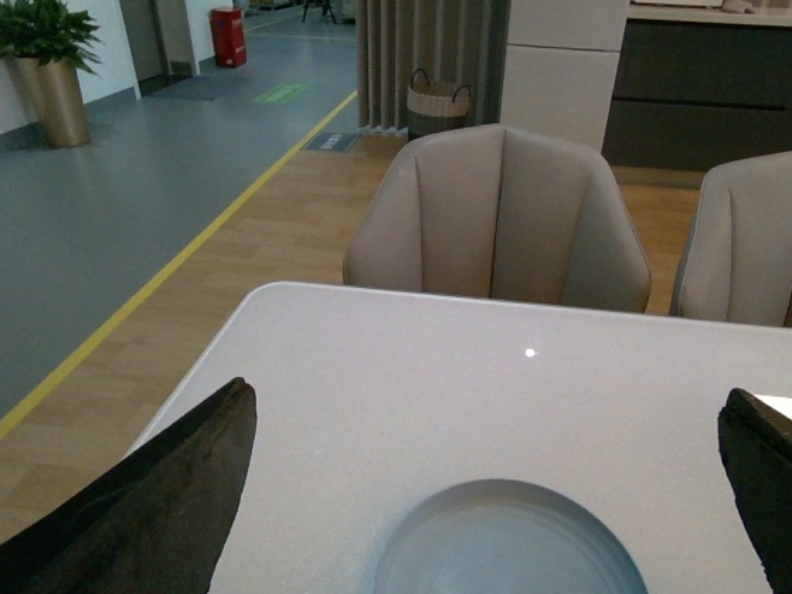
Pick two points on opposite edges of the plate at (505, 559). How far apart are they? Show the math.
Physical size: about 19.0 cm
Edges: (384, 547), (624, 547)
Size in the image = 624 - 384 = 240 px
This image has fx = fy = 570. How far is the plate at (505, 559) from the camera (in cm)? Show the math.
Distance from the camera = focal length * physical size / size in the image = 570 * 19.0 / 240 = 45.1 cm
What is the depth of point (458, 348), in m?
0.726
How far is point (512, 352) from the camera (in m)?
0.718
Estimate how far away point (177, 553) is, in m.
0.076
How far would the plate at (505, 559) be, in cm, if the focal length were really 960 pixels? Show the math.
Distance from the camera = focal length * physical size / size in the image = 960 * 19.0 / 240 = 76.0 cm
